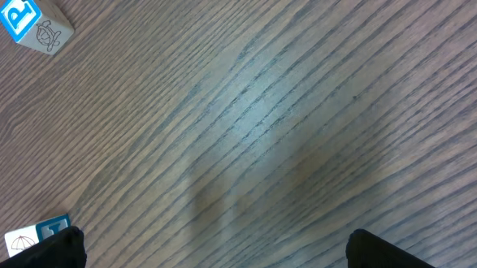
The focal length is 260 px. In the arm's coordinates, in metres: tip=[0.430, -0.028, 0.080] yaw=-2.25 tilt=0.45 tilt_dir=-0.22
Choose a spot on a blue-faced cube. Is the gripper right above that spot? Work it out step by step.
Blue-faced cube: at (26, 236)
Going straight down, the gripper lands at: (249, 192)
Offset right in the picture ≈ -0.162 m
Offset up in the picture ≈ -0.037 m
Picture right, in the arm's axes = (cos(yaw), sin(yaw)) = (cos(-2.25), sin(-2.25)) = (-0.628, -0.778)
Picture up, in the arm's axes = (-sin(yaw), cos(yaw)) = (0.778, -0.628)
Move = offset right × picture right + offset up × picture up = -0.162 × (-0.628, -0.778) + (-0.037) × (0.778, -0.628) = (0.073, 0.149) m
Goal = tip + move = (0.430, -0.028) + (0.073, 0.149) = (0.503, 0.121) m
Length of the move = √(0.073² + 0.149²) = 0.166 m
Lined up (within 0.02 m)? 0.166 ≥ 0.02, so no
